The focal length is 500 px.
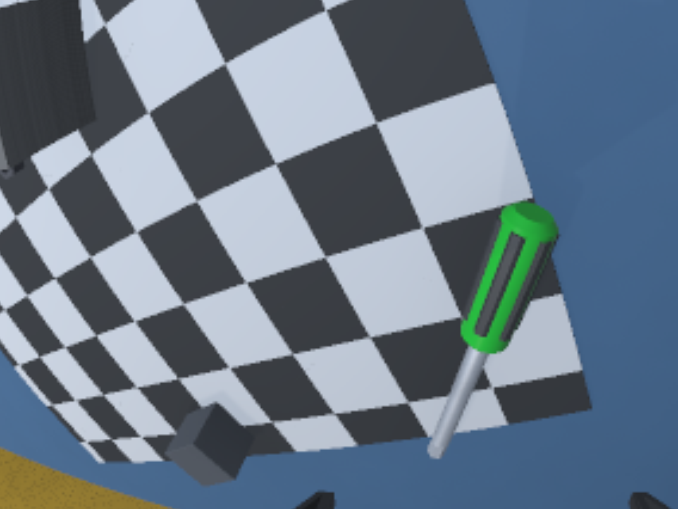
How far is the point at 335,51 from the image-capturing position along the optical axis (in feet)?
0.516

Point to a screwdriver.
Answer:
(497, 302)

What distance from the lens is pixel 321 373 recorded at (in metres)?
0.236

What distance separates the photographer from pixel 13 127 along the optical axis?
15.6 centimetres

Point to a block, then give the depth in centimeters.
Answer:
(13, 80), 15.1 centimeters

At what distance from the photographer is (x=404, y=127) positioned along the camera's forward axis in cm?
16.4

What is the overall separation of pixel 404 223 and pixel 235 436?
0.546 ft

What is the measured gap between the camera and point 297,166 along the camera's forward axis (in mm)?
183

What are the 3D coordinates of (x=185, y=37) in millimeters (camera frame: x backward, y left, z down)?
(-169, 59, -79)

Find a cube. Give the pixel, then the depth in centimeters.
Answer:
[211, 445], 25.5 centimeters

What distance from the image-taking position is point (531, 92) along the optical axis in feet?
0.481

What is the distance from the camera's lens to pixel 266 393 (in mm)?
256

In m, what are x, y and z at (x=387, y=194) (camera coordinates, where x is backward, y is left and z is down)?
(-0.178, -0.017, -0.021)

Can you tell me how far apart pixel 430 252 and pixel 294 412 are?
12.6 cm

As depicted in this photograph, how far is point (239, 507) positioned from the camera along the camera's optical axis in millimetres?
348
